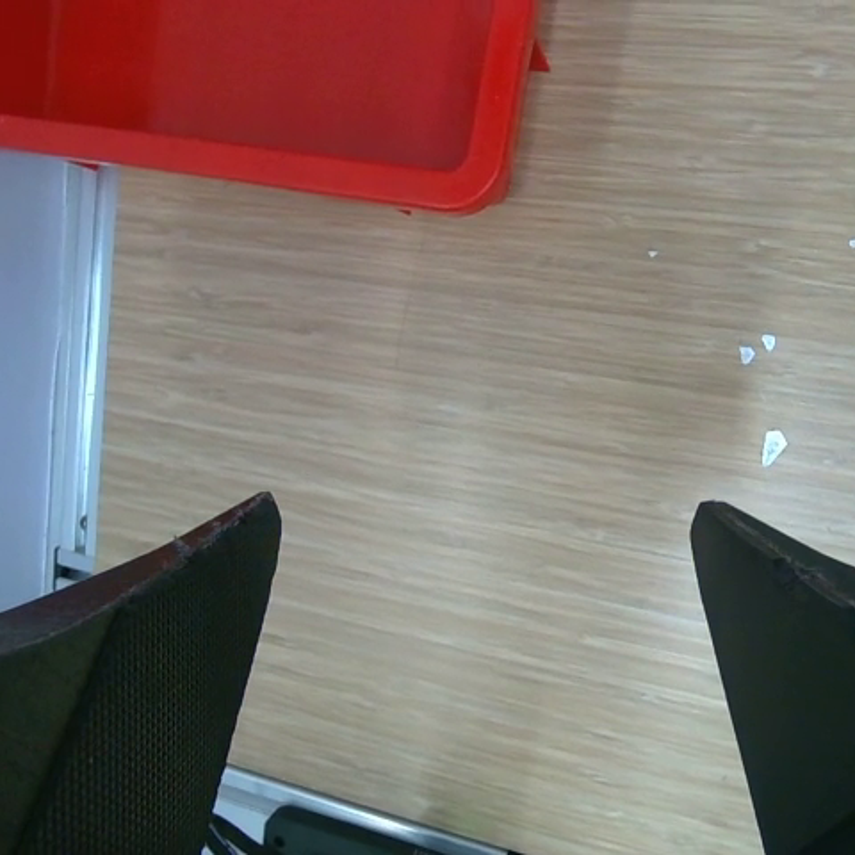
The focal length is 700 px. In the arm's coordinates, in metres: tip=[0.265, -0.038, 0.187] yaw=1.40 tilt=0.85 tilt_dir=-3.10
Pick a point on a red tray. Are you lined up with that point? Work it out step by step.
Red tray: at (360, 98)
Where the gripper would land if it went straight down: (586, 451)
Gap right in the picture: about -0.105 m
Gap up in the picture: about 0.164 m
Picture right, in the arm's axes = (cos(yaw), sin(yaw)) = (cos(1.40), sin(1.40)) = (0.170, 0.985)
Picture up, in the arm's axes = (-sin(yaw), cos(yaw)) = (-0.985, 0.170)
Move = gap right * picture right + gap up * picture up = -0.105 * (0.170, 0.985) + 0.164 * (-0.985, 0.170) = (-0.179, -0.076) m
Target = tip + move = (0.265, -0.038) + (-0.179, -0.076) = (0.086, -0.114) m
Length of the move = sqrt((-0.179)^2 + (-0.076)^2) = 0.194 m
Lined up (within 0.02 m)? 0.194 >= 0.02, so no
